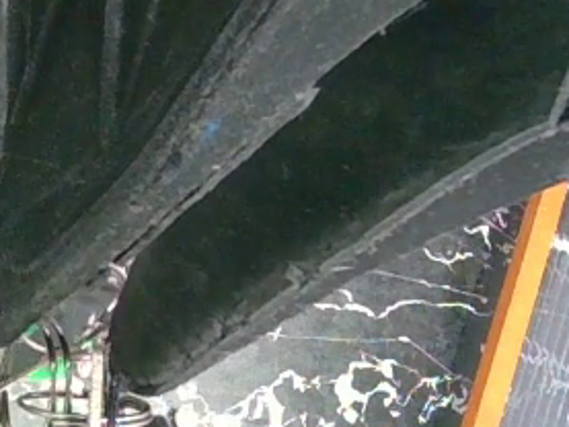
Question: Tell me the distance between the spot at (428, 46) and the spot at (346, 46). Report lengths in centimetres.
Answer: 3.5 centimetres.

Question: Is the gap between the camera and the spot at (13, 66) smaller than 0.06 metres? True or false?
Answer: False.

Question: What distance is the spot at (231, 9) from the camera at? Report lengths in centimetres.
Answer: 9.8 centimetres.

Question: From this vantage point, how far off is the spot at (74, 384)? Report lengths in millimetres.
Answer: 354 millimetres.

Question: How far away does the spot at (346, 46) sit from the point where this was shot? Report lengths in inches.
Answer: 3.9 inches.

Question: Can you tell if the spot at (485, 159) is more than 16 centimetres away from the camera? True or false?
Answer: False.

